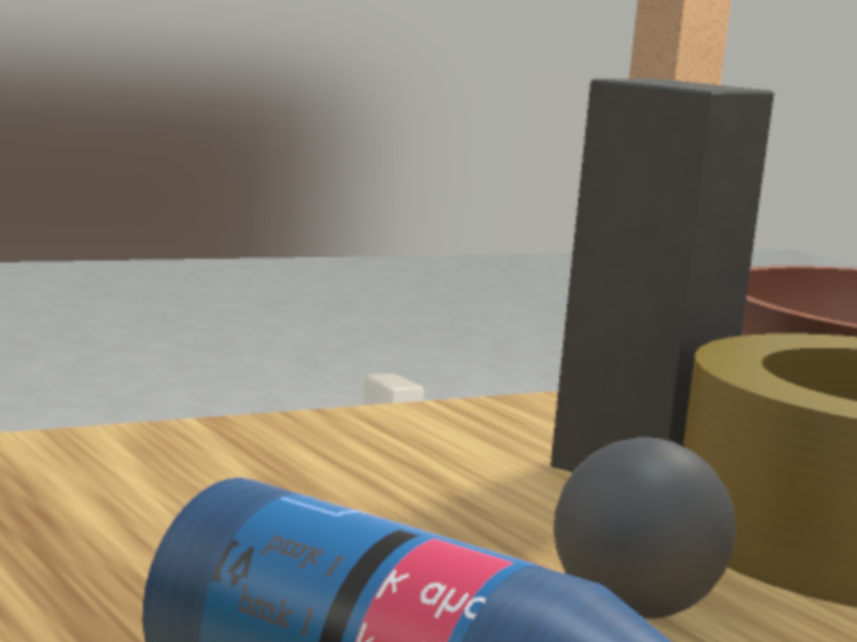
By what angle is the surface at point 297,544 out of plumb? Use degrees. 58°
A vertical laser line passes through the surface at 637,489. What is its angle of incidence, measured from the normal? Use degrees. 49°
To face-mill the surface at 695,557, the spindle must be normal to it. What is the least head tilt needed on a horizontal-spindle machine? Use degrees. 0°
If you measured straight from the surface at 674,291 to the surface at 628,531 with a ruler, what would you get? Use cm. 12.7 cm
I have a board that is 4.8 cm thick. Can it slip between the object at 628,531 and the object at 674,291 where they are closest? Yes
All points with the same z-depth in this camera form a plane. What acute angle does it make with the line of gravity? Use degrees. 11°
